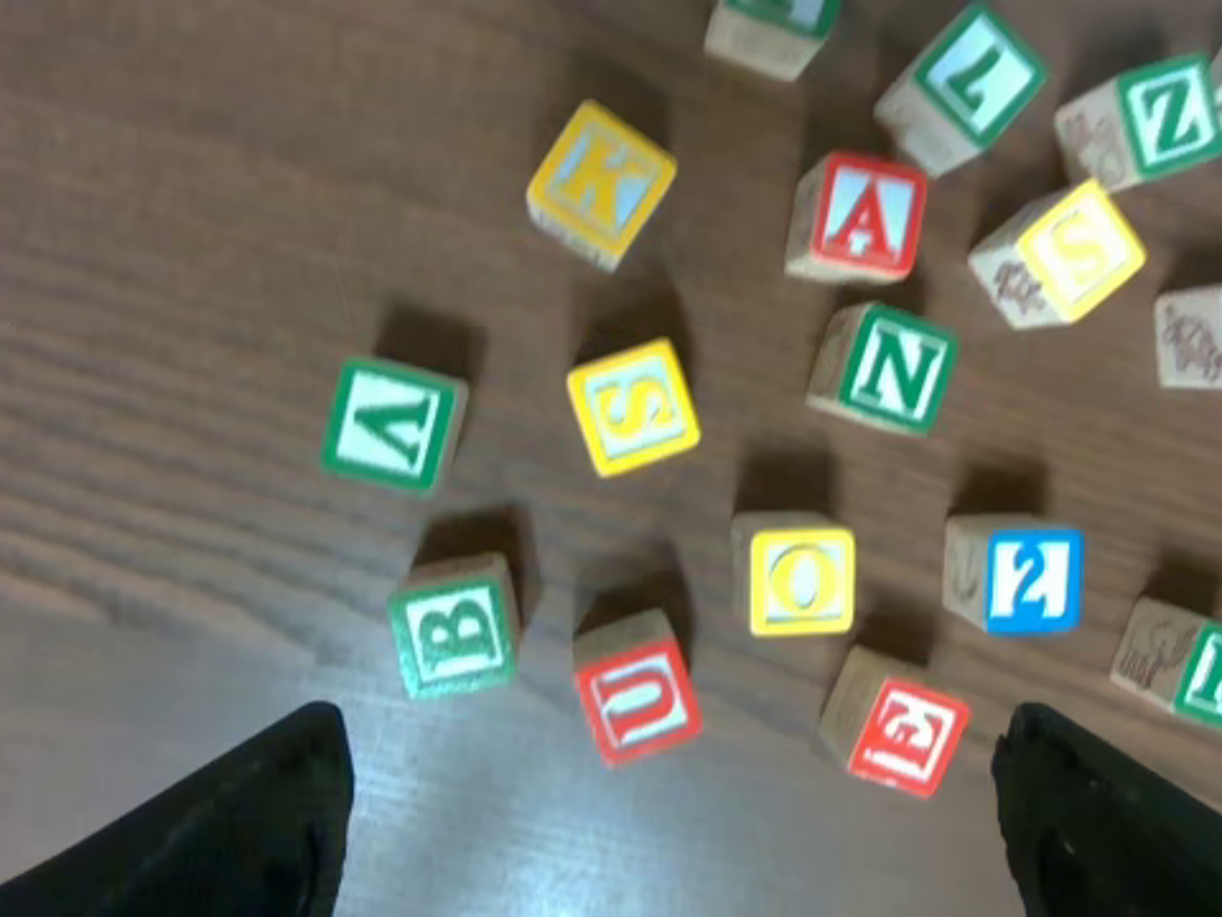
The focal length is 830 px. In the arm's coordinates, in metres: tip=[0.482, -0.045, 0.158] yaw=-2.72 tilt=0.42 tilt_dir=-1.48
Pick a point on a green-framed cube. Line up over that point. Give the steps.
Green-framed cube: pixel (884, 368)
Where the gripper would land: (589, 537)
Offset right in the picture ~ 0.080 m
Offset up in the picture ~ 0.052 m
Picture right, in the arm's axes = (cos(yaw), sin(yaw)) = (cos(-2.72), sin(-2.72)) = (-0.912, -0.409)
Picture up, in the arm's axes = (-sin(yaw), cos(yaw)) = (0.409, -0.912)
Move = offset right * picture right + offset up * picture up = 0.080 * (-0.912, -0.409) + 0.052 * (0.409, -0.912) = (-0.052, -0.080) m
Goal = tip + move = (0.482, -0.045) + (-0.052, -0.080) = (0.430, -0.125) m
Length of the move = sqrt((-0.052)**2 + (-0.080)**2) = 0.095 m
Lined up to begin with (within 0.02 m)? 0.095 >= 0.02, so no
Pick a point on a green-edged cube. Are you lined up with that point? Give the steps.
Green-edged cube: pixel (398, 403)
Where the gripper would land: (589, 537)
Offset right in the picture ~ -0.052 m
Offset up in the picture ~ 0.040 m
Picture right, in the arm's axes = (cos(yaw), sin(yaw)) = (cos(-2.72), sin(-2.72)) = (-0.912, -0.409)
Picture up, in the arm's axes = (-sin(yaw), cos(yaw)) = (0.409, -0.912)
Move = offset right * picture right + offset up * picture up = -0.052 * (-0.912, -0.409) + 0.040 * (0.409, -0.912) = (0.064, -0.015) m
Goal = tip + move = (0.482, -0.045) + (0.064, -0.015) = (0.546, -0.060) m
Length of the move = sqrt(0.064**2 + (-0.015)**2) = 0.066 m
Lined up (within 0.02 m)? 0.066 >= 0.02, so no
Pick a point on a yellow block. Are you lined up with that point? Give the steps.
Yellow block: pixel (630, 393)
Where the gripper would land: (589, 537)
Offset right in the picture ~ 0.009 m
Offset up in the picture ~ 0.043 m
Picture right, in the arm's axes = (cos(yaw), sin(yaw)) = (cos(-2.72), sin(-2.72)) = (-0.912, -0.409)
Picture up, in the arm's axes = (-sin(yaw), cos(yaw)) = (0.409, -0.912)
Move = offset right * picture right + offset up * picture up = 0.009 * (-0.912, -0.409) + 0.043 * (0.409, -0.912) = (0.009, -0.043) m
Goal = tip + move = (0.482, -0.045) + (0.009, -0.043) = (0.491, -0.088) m
Length of the move = sqrt(0.009**2 + (-0.043)**2) = 0.044 m
Lined up (within 0.02 m)? 0.044 >= 0.02, so no
